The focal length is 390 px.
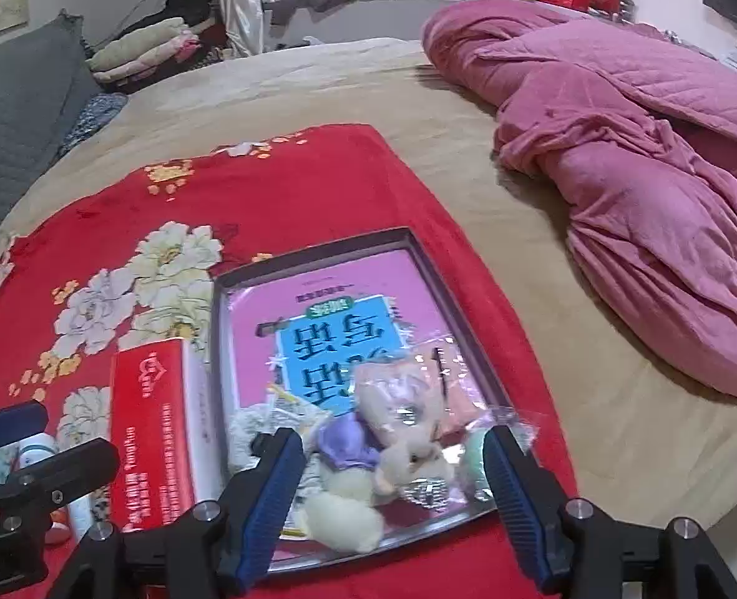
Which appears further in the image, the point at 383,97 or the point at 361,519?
the point at 383,97

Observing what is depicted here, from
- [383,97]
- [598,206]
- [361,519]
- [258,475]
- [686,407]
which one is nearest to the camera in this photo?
[258,475]

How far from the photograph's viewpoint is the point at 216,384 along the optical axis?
12.25 inches

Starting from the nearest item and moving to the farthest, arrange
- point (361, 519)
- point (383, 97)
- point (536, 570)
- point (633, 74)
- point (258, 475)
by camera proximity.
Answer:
point (536, 570) → point (258, 475) → point (361, 519) → point (633, 74) → point (383, 97)

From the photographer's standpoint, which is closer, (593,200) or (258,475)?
(258,475)

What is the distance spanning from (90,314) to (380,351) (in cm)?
40.2

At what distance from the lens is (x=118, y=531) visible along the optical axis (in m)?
0.063

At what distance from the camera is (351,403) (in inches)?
12.38

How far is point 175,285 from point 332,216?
8.80 inches

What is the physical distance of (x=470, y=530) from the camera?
0.231 m

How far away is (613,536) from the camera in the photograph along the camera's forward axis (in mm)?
57

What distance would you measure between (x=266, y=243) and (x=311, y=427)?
0.274 m

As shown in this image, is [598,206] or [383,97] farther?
[383,97]

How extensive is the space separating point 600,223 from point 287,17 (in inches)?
108.95

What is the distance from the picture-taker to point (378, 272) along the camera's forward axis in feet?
1.360

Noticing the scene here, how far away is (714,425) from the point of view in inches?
10.23

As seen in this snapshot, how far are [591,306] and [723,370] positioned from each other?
17.3 centimetres

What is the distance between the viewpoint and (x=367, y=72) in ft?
3.401

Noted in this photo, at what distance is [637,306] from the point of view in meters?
0.321

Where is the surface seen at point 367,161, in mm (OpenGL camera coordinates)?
(-3, 220, -586)

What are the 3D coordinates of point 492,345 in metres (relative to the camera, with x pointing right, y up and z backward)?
(0.113, -0.041, -0.333)

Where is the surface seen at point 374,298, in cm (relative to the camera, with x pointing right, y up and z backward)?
(0.6, 0.1, -39.2)

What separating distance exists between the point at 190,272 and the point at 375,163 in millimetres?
322
